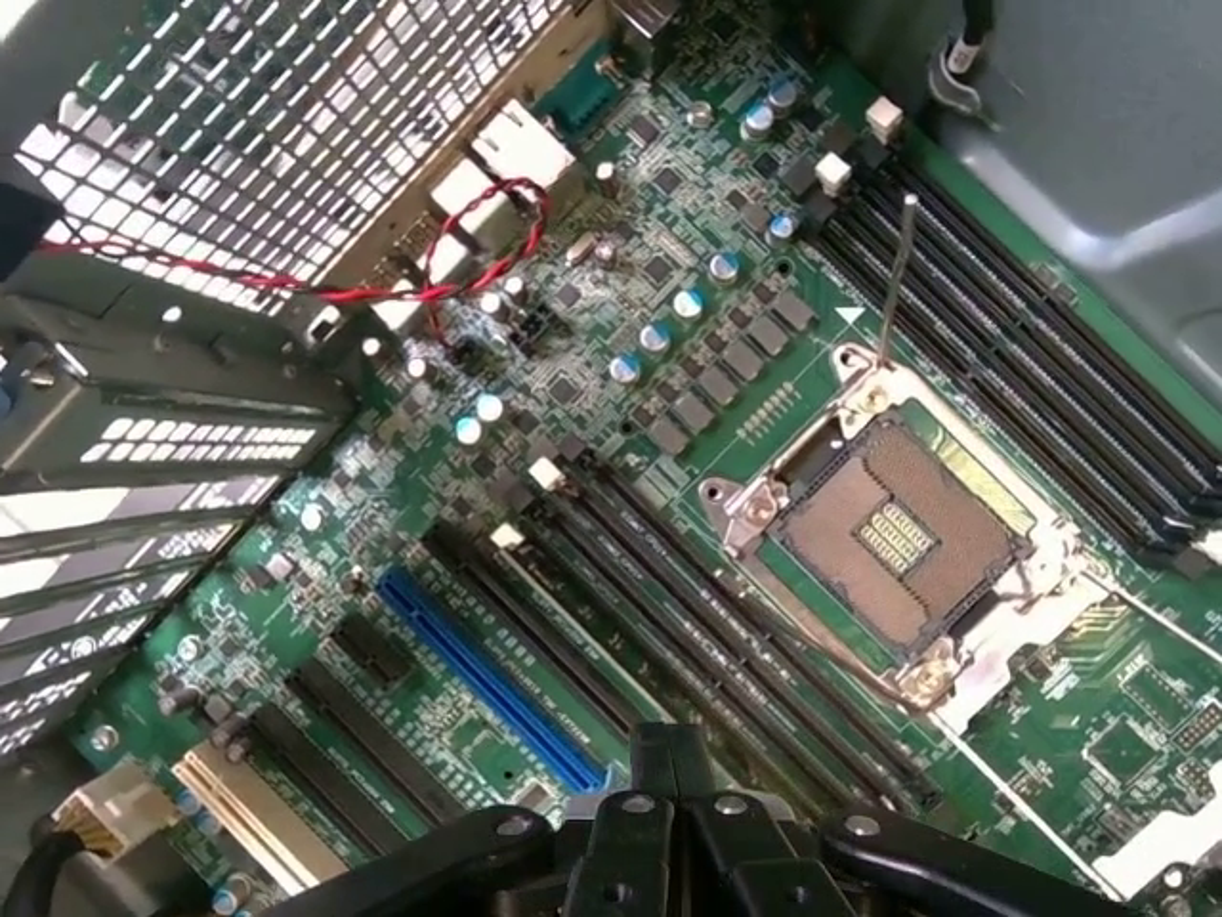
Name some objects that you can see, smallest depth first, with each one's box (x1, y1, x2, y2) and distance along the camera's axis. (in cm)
1. black memory slot: [863, 187, 1209, 516], 21.3 cm
2. black memory slot: [890, 160, 1222, 499], 21.3 cm
3. blue cylindrical capacitor: [741, 101, 775, 141], 21.5 cm
4. blue cylindrical capacitor: [672, 288, 705, 321], 21.7 cm
5. black memory slot: [819, 225, 1157, 552], 21.8 cm
6. blue cylindrical capacitor: [638, 323, 672, 355], 21.8 cm
7. blue cylindrical capacitor: [609, 353, 642, 386], 21.9 cm
8. black memory slot: [846, 208, 1184, 529], 22.0 cm
9. black memory slot: [563, 489, 895, 804], 22.1 cm
10. black expansion slot: [422, 522, 642, 743], 22.2 cm
11. blue expansion slot: [376, 567, 605, 793], 22.3 cm
12. black expansion slot: [330, 613, 416, 688], 22.5 cm
13. black memory slot: [286, 659, 466, 827], 22.5 cm
14. black memory slot: [569, 476, 895, 800], 22.6 cm
15. black memory slot: [521, 506, 852, 818], 22.7 cm
16. black memory slot: [250, 705, 407, 856], 22.7 cm
17. green computer motherboard: [76, 13, 1222, 888], 22.7 cm

